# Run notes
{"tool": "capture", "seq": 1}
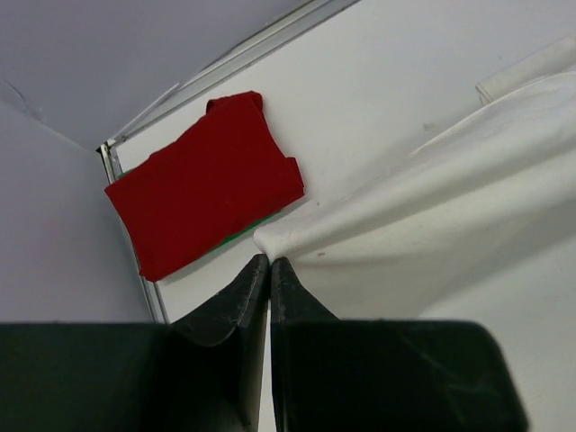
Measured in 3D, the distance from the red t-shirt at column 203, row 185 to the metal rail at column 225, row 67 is 25.0 cm.
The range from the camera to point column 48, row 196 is 52.4 cm.
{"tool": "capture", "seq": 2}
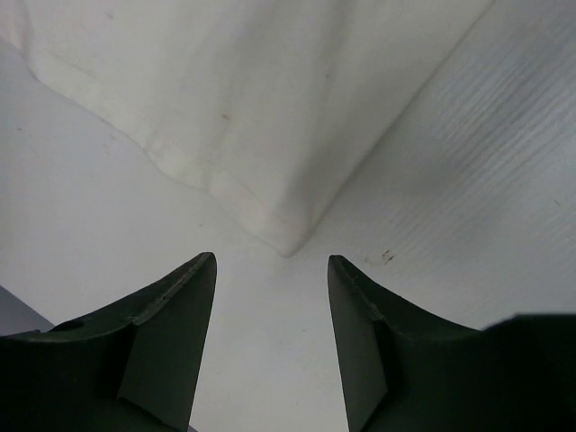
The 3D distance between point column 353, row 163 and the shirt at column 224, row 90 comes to 7.8 cm.
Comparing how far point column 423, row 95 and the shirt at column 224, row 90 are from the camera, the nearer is point column 423, row 95.
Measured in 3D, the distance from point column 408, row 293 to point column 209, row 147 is 14.4 cm.
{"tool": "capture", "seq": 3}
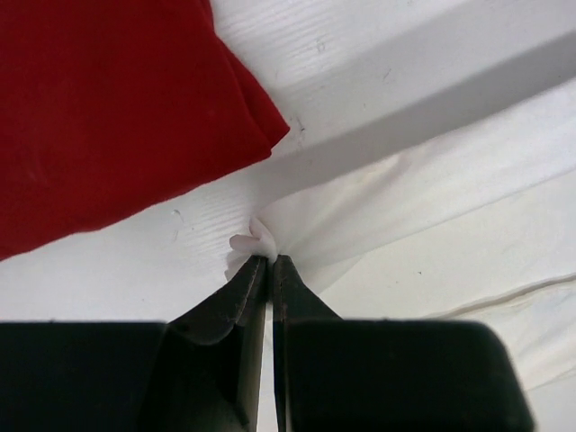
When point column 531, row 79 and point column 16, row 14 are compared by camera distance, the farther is point column 531, row 79.
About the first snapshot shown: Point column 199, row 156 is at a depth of 52.5 cm.
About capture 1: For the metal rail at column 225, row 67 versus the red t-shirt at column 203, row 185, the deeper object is the metal rail.
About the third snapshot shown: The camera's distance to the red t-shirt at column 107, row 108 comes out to 14.9 cm.
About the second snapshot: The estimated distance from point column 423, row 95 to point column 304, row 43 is 6.0 cm.
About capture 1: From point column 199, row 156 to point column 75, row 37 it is 23.4 cm.
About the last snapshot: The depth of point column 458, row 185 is 22.5 cm.
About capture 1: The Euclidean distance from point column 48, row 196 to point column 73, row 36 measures 23.3 cm.
